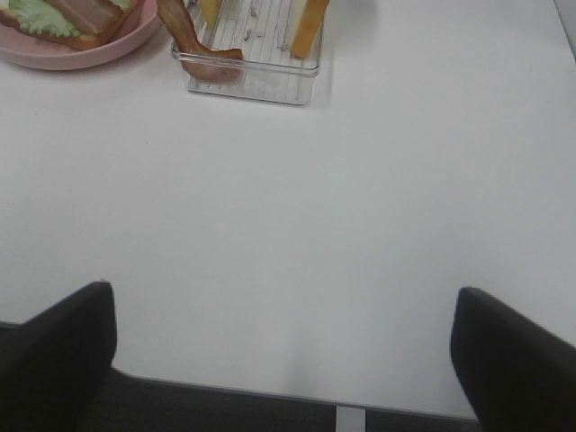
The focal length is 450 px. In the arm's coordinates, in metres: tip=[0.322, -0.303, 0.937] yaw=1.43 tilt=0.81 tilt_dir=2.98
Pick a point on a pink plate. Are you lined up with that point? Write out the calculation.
Pink plate: pixel (22, 49)
Spot straight below the gripper: (275, 375)
Offset right in the image ≈ -0.244 m
Offset up in the image ≈ 0.297 m
Image right, in the arm's axes = (cos(yaw), sin(yaw)) = (cos(1.43), sin(1.43)) = (0.140, 0.990)
Image up, in the arm's axes = (-sin(yaw), cos(yaw)) = (-0.990, 0.140)
Move = offset right * image right + offset up * image up = -0.244 * (0.140, 0.990) + 0.297 * (-0.990, 0.140) = (-0.328, -0.200) m
Goal = tip + move = (0.322, -0.303) + (-0.328, -0.200) = (-0.006, -0.503) m
Distance to move = sqrt((-0.328)^2 + (-0.200)^2) = 0.384 m
Lined up (within 0.02 m)? 0.384 >= 0.02, so no
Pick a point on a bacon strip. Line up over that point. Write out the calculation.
Bacon strip: pixel (91, 17)
Spot straight below the gripper: (275, 375)
Offset right in the image ≈ -0.177 m
Offset up in the image ≈ 0.322 m
Image right, in the arm's axes = (cos(yaw), sin(yaw)) = (cos(1.43), sin(1.43)) = (0.140, 0.990)
Image up, in the arm's axes = (-sin(yaw), cos(yaw)) = (-0.990, 0.140)
Move = offset right * image right + offset up * image up = -0.177 * (0.140, 0.990) + 0.322 * (-0.990, 0.140) = (-0.344, -0.130) m
Goal = tip + move = (0.322, -0.303) + (-0.344, -0.130) = (-0.022, -0.433) m
Distance to move = sqrt((-0.344)^2 + (-0.130)^2) = 0.368 m
Lined up before moving (within 0.02 m)? 0.368 >= 0.02, so no
